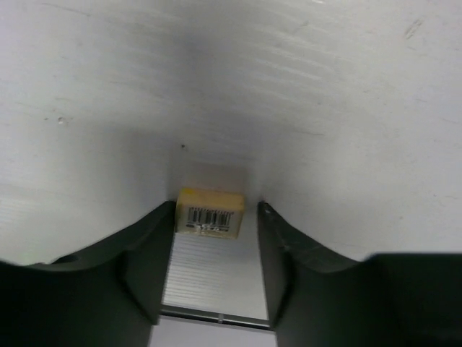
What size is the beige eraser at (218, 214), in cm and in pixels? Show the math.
Real size ≈ 3.2 cm
Edge pixels: (176, 209), (242, 217)
Apparent size = √((242 − 176)² + (217 − 209)²) = 66 px
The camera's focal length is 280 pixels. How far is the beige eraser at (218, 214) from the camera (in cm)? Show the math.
Distance from the camera = focal length × real size ÷ apparent size = 280 × 3.2 ÷ 66 = 13.6 cm
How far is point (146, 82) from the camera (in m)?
0.11
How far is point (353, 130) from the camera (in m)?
0.12
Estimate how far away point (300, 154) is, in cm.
13.1
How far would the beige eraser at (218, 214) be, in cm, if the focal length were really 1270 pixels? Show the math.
Distance from the camera = focal length × real size ÷ apparent size = 1270 × 3.2 ÷ 66 = 61.6 cm
